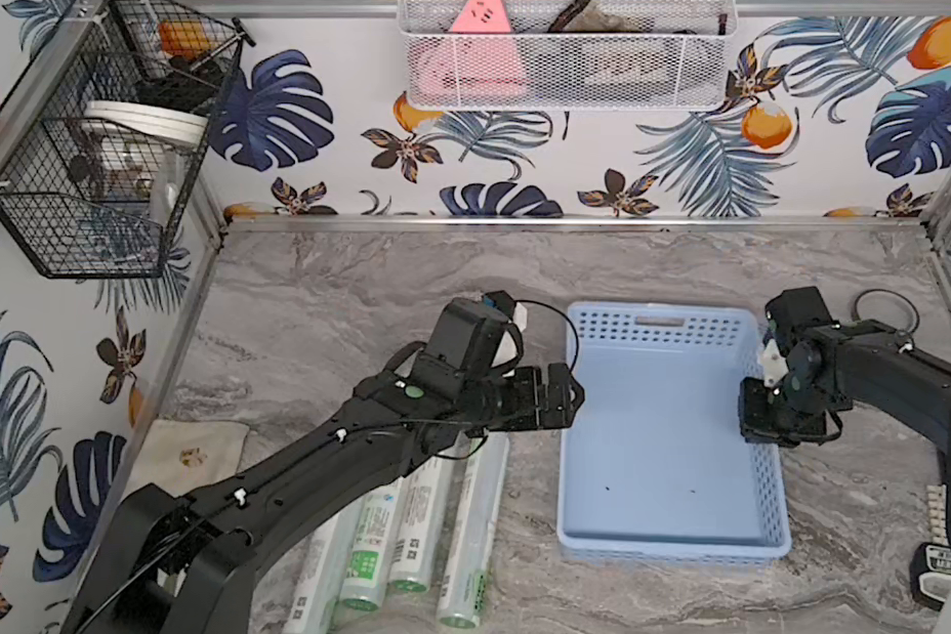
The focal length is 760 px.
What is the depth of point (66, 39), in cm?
87.2
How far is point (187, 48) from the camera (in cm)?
98.1
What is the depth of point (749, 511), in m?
0.936
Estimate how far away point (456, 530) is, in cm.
88.2
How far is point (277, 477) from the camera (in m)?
0.515
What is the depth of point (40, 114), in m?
0.787
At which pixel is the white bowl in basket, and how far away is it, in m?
(169, 122), 0.814 m
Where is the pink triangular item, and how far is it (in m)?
(485, 9), 0.900 m
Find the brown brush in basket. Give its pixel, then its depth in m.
(579, 15), 0.923 m
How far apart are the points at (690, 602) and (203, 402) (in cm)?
67.9
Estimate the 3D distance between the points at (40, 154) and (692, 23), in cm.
74.6
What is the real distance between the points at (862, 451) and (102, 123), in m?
0.961
